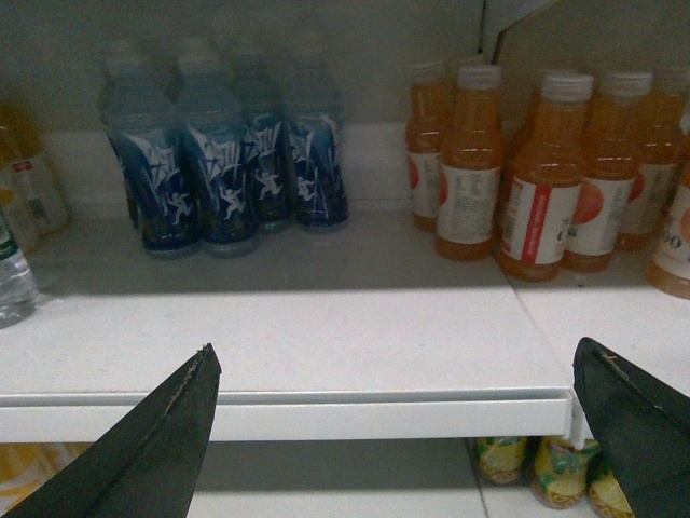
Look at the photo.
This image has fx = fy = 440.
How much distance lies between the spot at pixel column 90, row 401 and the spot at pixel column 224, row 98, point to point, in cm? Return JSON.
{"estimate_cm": 29.7}
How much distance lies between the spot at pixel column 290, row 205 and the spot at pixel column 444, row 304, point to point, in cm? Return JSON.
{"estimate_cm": 24.4}
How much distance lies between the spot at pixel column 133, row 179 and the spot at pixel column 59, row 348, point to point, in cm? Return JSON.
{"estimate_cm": 18.8}
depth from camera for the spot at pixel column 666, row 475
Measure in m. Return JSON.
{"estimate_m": 0.075}
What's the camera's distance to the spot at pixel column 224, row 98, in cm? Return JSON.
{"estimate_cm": 42.8}
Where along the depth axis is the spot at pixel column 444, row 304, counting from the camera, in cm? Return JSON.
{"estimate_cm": 41.1}
